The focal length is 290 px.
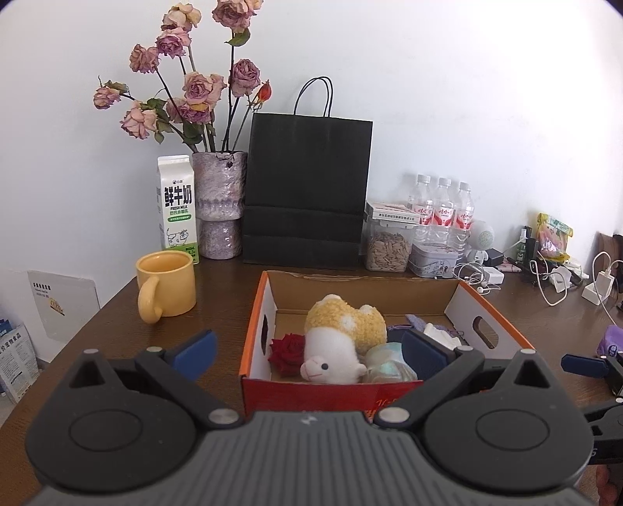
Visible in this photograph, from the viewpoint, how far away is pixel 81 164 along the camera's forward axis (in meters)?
0.641

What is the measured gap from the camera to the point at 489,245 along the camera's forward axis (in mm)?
694

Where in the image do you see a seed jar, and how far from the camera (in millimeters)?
(387,245), 626 millimeters

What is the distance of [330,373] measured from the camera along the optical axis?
26.6 cm

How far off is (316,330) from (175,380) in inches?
9.48

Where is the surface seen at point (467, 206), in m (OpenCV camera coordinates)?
(0.416, -0.142, 0.681)

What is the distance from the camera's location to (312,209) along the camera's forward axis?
23.81 inches

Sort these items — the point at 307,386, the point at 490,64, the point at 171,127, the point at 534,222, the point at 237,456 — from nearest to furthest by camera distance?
the point at 237,456
the point at 307,386
the point at 171,127
the point at 490,64
the point at 534,222

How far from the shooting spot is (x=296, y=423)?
0.187 ft

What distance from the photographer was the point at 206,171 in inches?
21.94

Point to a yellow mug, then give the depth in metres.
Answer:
(166,283), 0.385 metres

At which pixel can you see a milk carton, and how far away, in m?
(177,206), 0.539 m

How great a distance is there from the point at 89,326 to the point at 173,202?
293 millimetres

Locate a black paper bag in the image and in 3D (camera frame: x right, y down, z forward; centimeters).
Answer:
(306, 187), at (-0.8, -15.1, 59.1)

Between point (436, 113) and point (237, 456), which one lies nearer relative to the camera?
point (237, 456)

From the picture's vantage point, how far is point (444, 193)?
2.241 ft

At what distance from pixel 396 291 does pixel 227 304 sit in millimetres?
276

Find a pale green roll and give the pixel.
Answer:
[389,364]

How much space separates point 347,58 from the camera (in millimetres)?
584

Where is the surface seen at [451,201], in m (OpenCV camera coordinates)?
(0.369, -0.151, 0.685)

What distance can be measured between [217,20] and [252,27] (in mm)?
307

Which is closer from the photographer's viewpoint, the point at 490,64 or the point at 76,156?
the point at 490,64
